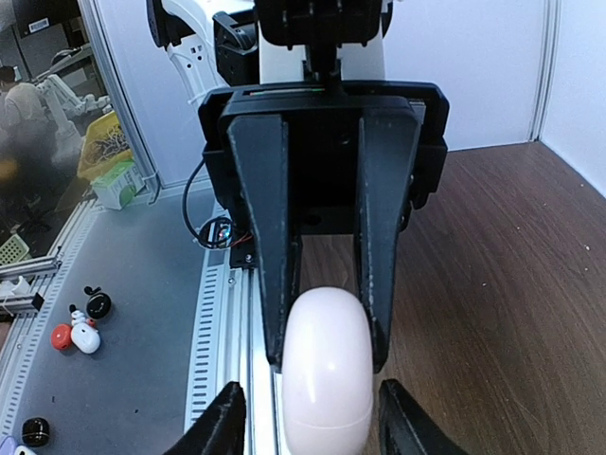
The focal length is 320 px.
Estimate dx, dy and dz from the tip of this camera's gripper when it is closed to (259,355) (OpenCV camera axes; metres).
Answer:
(-0.062, 0.110, 0.288)

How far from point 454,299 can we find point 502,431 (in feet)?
0.628

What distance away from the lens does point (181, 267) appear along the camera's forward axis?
20.33 inches

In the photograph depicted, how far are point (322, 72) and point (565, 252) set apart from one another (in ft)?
1.746

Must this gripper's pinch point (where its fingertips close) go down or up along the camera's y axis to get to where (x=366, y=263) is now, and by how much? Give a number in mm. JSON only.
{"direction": "up", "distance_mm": 45}

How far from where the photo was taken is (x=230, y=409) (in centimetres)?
7.6

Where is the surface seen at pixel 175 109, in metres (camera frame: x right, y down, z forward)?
(-0.281, -0.246, 0.615)

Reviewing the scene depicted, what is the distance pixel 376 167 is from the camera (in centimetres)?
9.2

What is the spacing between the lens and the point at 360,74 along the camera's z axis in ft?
0.388

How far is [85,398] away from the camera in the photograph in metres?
0.338

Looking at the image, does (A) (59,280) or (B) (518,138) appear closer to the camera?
(A) (59,280)

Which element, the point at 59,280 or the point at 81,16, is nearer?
the point at 81,16

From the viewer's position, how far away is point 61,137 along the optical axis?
0.984m

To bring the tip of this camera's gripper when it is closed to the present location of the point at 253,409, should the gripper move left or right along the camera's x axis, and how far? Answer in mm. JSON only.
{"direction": "left", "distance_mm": 64}

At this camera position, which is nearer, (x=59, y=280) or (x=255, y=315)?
(x=255, y=315)

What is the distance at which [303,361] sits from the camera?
2.39 inches

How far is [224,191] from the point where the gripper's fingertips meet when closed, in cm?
9.5

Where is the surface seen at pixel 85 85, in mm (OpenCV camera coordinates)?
(-872, -548, 971)

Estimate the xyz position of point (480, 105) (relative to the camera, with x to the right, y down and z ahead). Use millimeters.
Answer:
(420, -291, 667)

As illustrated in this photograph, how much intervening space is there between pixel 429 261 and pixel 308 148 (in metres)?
0.396

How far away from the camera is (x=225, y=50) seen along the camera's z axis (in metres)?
0.211

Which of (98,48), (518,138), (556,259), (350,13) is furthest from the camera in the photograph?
(518,138)

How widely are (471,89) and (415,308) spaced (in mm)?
546

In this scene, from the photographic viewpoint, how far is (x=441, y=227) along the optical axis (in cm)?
50.5

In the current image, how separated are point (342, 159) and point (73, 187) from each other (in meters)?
1.091

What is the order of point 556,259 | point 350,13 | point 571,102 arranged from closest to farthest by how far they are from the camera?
point 350,13
point 556,259
point 571,102

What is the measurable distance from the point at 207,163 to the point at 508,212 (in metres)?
0.552
